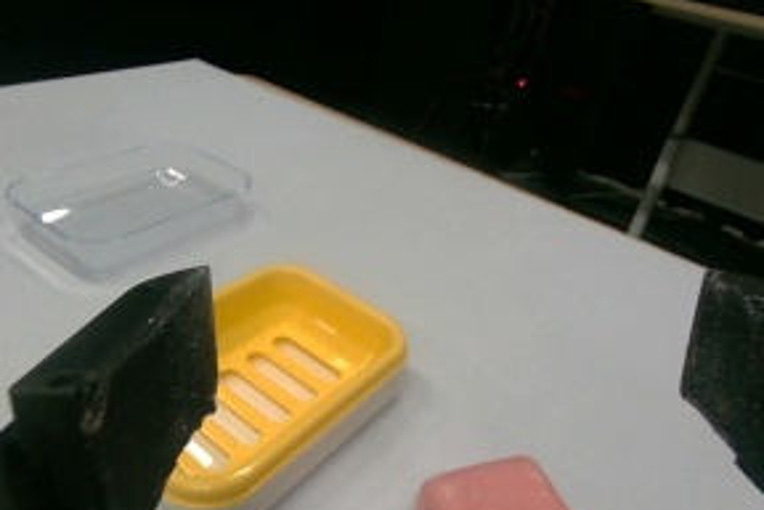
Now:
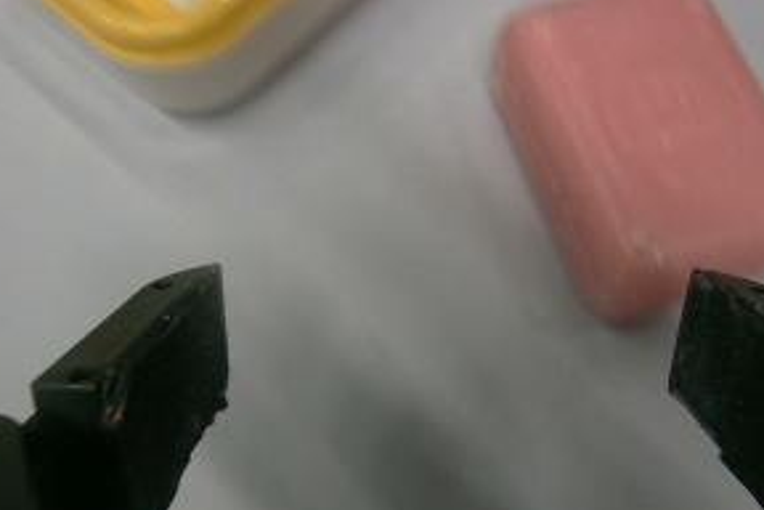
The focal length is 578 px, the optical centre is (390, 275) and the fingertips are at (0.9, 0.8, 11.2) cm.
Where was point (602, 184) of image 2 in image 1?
out of view
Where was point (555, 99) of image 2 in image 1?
out of view
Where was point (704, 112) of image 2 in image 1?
out of view
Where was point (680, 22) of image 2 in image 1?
[528, 485]
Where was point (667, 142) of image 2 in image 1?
out of view
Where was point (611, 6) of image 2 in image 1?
[486, 474]
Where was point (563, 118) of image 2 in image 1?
out of view
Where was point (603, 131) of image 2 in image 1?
out of view
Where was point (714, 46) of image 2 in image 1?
[550, 502]
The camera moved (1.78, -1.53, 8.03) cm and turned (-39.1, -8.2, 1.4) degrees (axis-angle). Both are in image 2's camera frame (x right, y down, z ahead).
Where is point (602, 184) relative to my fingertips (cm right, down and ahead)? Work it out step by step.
In image 1: out of view, so can't triangulate
Estimated depth ≈ 12.5 cm
Right of the camera = (x − centre x) × depth ÷ focal length = (602 − 390) × 12.5 ÷ 578 = 4.6 cm
Down from the camera = (y − centre y) × depth ÷ focal length = (184 − 275) × 12.5 ÷ 578 = -2.0 cm
From the fingertips = (right, down, depth) − fingertips = (4.6, -2.0, 12.5) − (0.9, 0.8, 11.2) = (3.7, -2.8, 1.3) cm
Between the fingers? no
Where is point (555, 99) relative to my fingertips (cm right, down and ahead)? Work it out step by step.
In image 1: out of view, so can't triangulate
Estimated depth ≈ 13.2 cm
Right of the camera = (x − centre x) × depth ÷ focal length = (555 − 390) × 13.2 ÷ 578 = 3.8 cm
Down from the camera = (y − centre y) × depth ÷ focal length = (99 − 275) × 13.2 ÷ 578 = -4.0 cm
From the fingertips = (right, down, depth) − fingertips = (3.8, -4.0, 13.2) − (0.9, 0.8, 11.2) = (2.9, -4.8, 2.0) cm
Between the fingers? no
